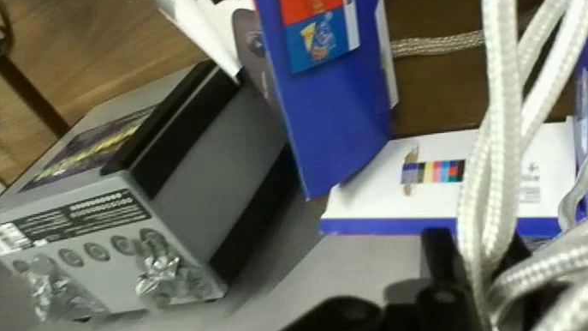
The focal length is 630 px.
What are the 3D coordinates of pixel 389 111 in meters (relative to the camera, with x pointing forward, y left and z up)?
(0.410, -0.063, 0.035)

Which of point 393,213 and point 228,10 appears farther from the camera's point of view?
point 228,10

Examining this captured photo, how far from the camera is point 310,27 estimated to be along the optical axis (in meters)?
0.341

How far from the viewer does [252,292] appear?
22.82 inches

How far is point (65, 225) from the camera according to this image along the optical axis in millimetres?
560

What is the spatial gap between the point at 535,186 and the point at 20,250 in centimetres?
47.7

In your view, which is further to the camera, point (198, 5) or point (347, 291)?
point (198, 5)

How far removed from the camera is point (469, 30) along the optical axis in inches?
20.54

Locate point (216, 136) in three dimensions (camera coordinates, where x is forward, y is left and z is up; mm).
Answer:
(575, 69, 25)

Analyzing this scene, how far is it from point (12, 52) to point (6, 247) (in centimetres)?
25.9

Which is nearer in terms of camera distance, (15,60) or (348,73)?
(348,73)

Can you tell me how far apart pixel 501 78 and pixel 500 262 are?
45 millimetres

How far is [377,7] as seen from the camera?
1.224 feet

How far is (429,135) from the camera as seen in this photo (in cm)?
40.8

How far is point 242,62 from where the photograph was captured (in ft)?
1.878

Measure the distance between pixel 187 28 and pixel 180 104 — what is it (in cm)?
7.0

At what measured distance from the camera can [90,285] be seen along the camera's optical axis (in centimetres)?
61.2

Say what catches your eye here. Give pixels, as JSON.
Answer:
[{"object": "white rope", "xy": [503, 45]}]
